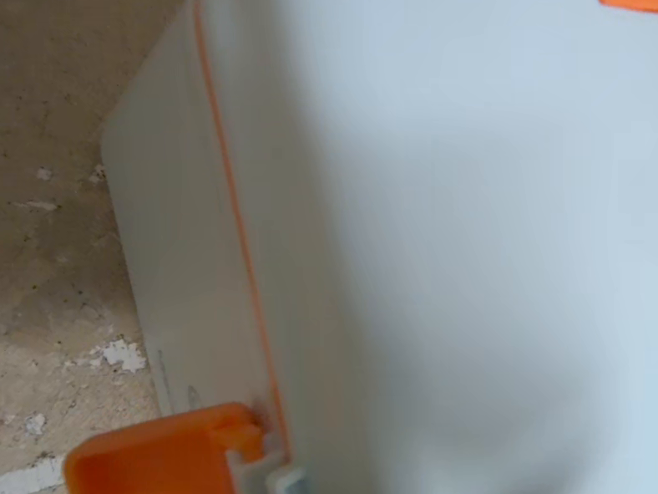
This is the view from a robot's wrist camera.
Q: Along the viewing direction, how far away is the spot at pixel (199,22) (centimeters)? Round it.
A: 10cm
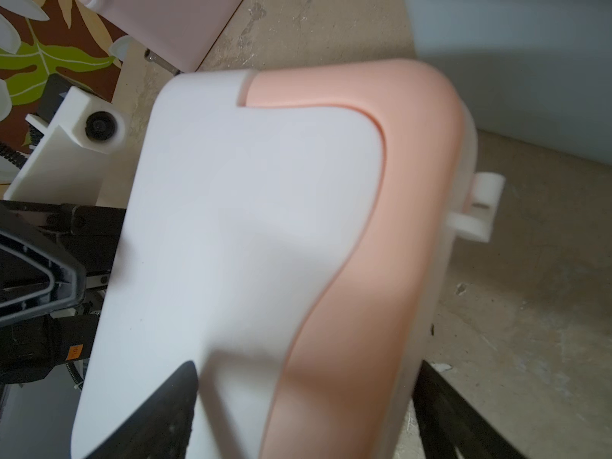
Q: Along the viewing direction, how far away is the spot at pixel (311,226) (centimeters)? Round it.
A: 8cm
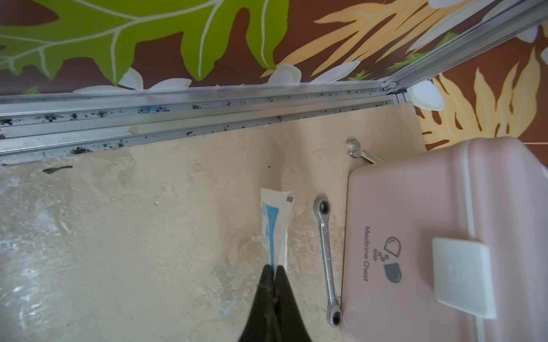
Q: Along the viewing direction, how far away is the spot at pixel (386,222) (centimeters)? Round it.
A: 21cm
